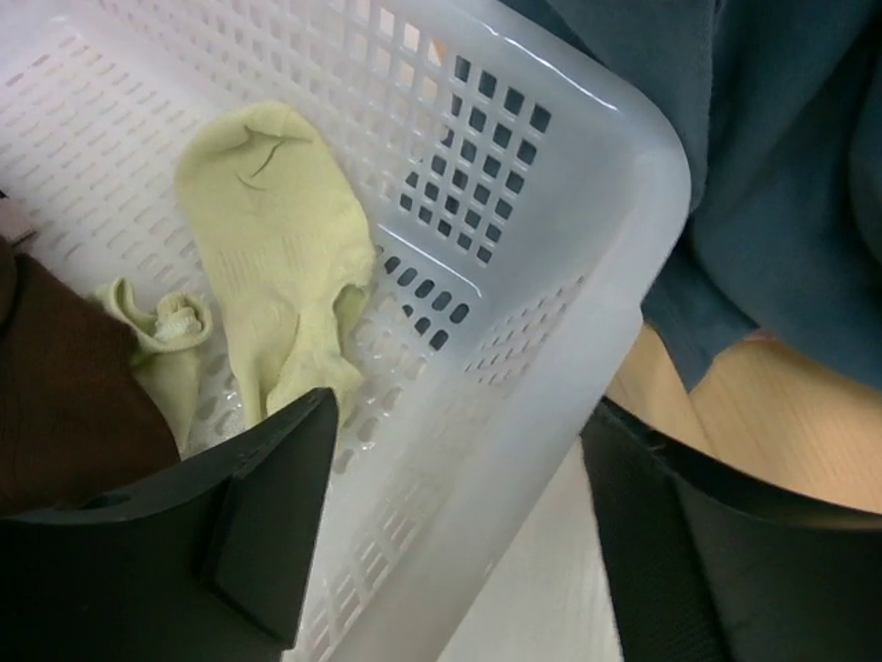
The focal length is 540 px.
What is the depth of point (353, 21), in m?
0.178
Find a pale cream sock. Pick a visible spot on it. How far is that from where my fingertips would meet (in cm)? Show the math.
Where the fingertips would meet: at (451, 401), depth ≈ 14.9 cm
Pale cream sock: at (273, 213), depth ≈ 23.6 cm
Ahead = object depth − fingertip depth = 23.6 − 14.9 = 8.7 cm
Right of the fingertips ≈ -7.8 cm
Down from the fingertips ≈ -7.1 cm
Total distance = √(ahead² + right² + down²) = √(8.7² + (-7.8)² + (-7.1)²) = 13.7 cm
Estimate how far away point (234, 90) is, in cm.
24.0
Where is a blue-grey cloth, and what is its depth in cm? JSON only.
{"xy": [766, 86], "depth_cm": 14.3}
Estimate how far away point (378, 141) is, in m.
0.211
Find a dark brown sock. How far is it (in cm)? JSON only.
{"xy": [84, 433], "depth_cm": 18.0}
